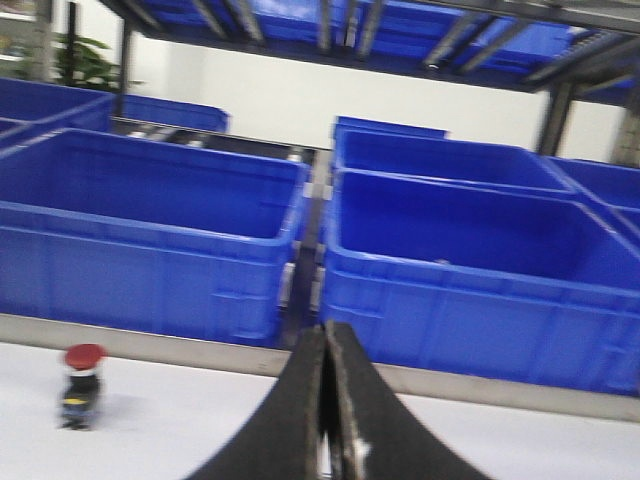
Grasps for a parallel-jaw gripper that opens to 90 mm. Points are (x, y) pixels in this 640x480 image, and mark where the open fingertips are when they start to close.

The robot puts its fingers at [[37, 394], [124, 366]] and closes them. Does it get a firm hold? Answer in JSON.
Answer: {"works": true}

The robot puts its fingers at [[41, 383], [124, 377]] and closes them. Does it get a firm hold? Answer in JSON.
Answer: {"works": true}

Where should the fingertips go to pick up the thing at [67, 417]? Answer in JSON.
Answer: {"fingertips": [[50, 385], [116, 377]]}

